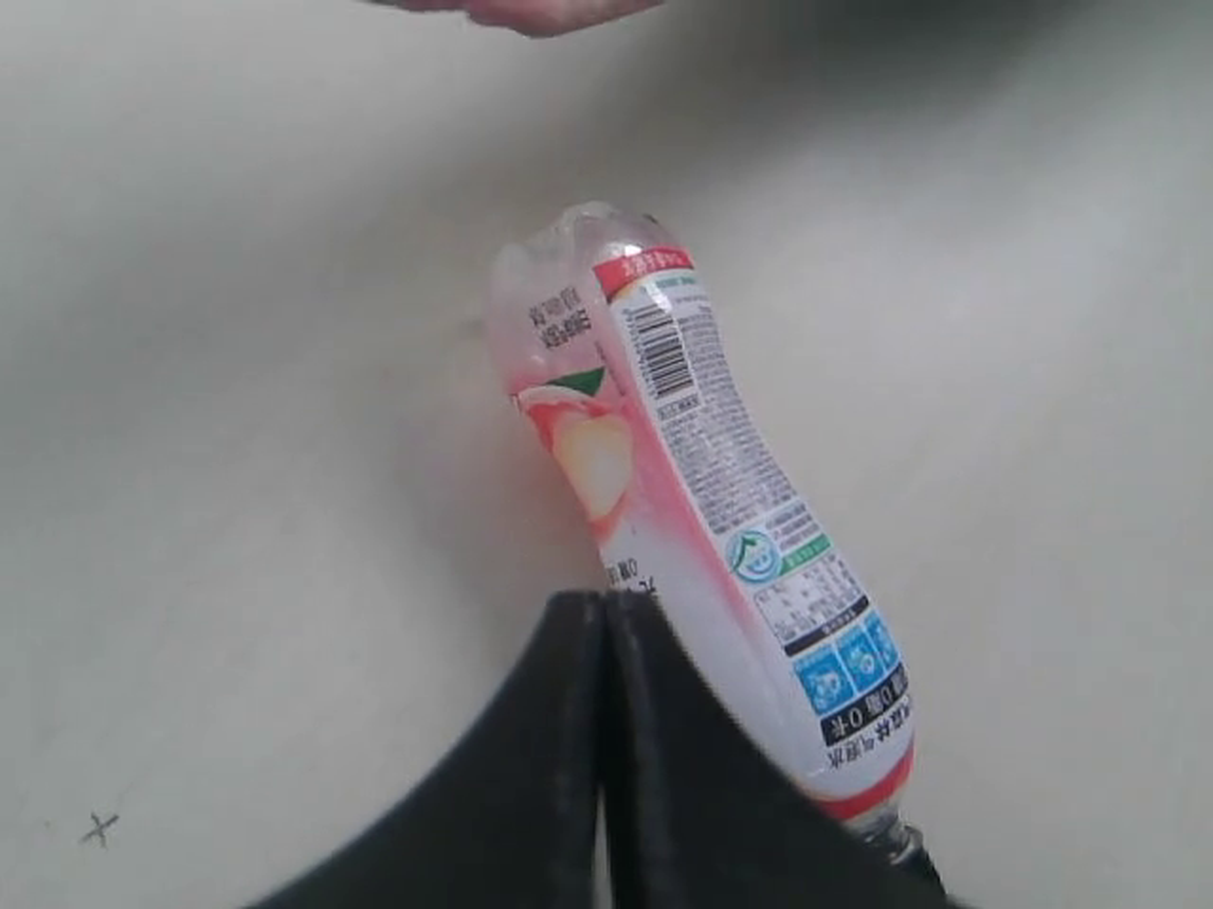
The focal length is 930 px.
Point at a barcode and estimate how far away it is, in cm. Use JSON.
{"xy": [658, 341], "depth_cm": 24.5}
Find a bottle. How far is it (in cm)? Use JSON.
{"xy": [603, 341], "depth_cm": 24.3}
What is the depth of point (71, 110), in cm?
29.6
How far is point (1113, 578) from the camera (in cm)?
32.9
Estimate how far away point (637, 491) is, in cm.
24.3
